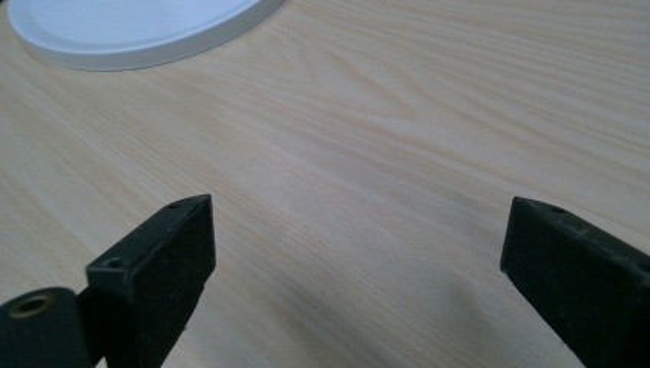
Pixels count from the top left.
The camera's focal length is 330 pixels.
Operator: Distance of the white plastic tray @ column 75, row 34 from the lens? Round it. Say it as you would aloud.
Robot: Twenty centimetres.
